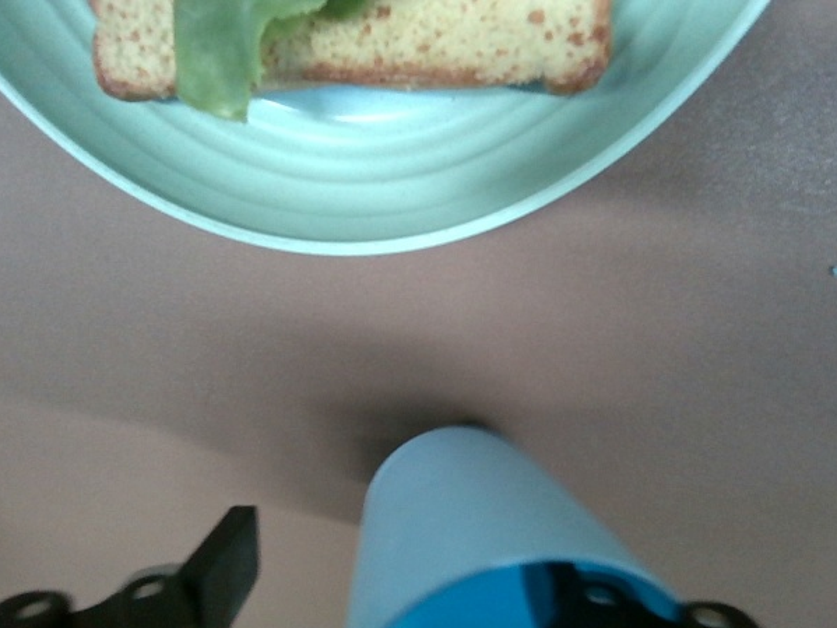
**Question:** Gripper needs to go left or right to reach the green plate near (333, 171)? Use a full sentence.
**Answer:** Horizontally, the green plate is offset from the gripper to the left.

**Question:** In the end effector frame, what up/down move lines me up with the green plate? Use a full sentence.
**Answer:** According to the wrist camera, the green plate sits relative to the claw's center line at 10.8 cm up.

